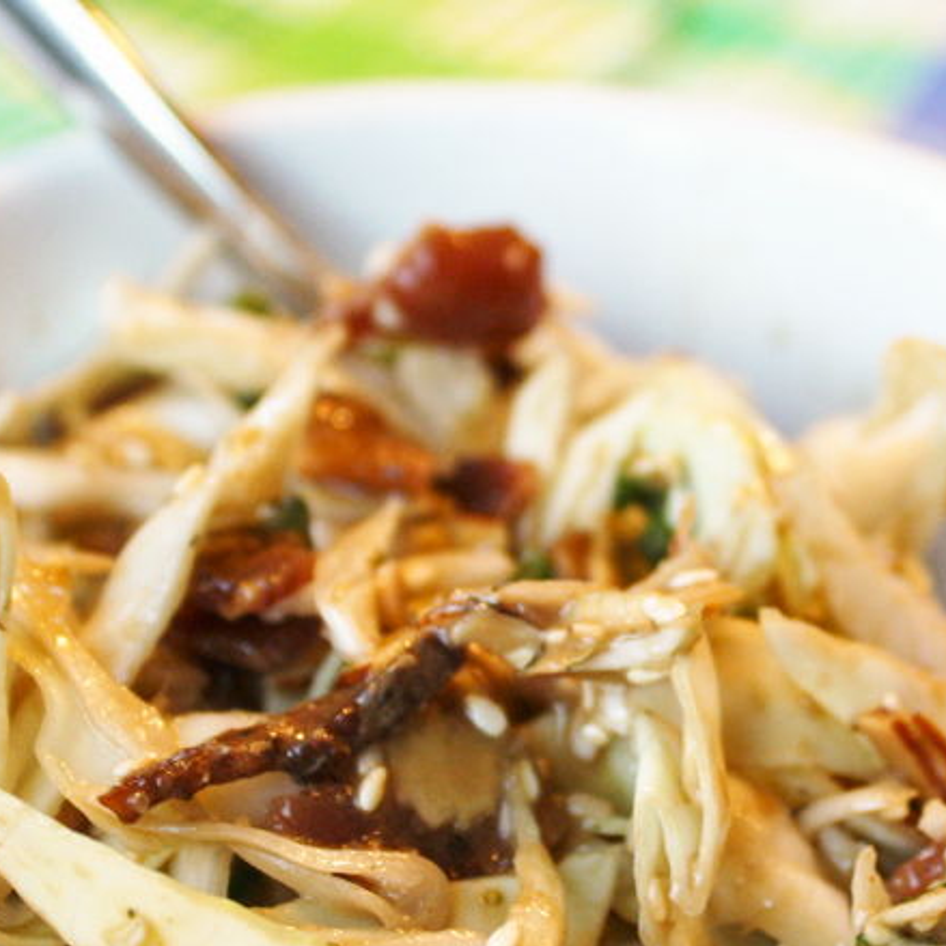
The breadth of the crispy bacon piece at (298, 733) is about 0.6 cm.
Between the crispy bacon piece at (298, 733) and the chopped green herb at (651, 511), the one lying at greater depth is the chopped green herb.
